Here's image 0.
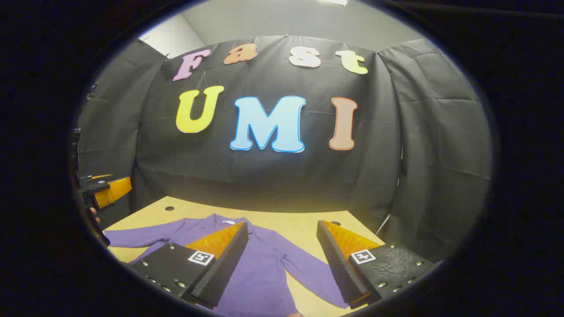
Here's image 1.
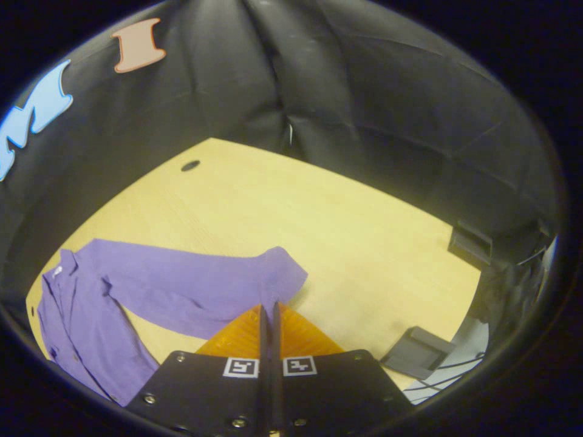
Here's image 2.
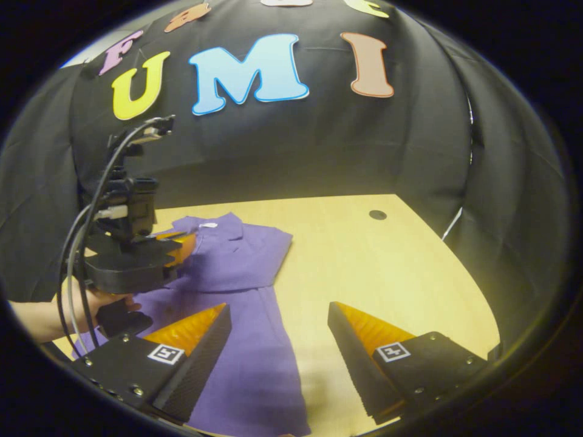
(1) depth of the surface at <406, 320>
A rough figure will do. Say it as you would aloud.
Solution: ten inches
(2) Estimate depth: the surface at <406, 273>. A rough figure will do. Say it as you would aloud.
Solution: thirteen inches
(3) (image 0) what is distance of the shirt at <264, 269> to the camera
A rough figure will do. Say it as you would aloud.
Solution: twelve inches
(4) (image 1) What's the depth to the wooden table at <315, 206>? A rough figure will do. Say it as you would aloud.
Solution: eleven inches
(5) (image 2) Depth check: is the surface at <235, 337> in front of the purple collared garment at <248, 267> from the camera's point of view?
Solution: yes
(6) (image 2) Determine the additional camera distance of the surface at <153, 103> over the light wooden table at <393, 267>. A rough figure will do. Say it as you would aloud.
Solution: three inches
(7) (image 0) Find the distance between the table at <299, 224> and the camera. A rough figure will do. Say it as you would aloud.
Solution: twenty-three inches
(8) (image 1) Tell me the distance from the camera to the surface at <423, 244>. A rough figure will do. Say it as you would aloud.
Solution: nine inches
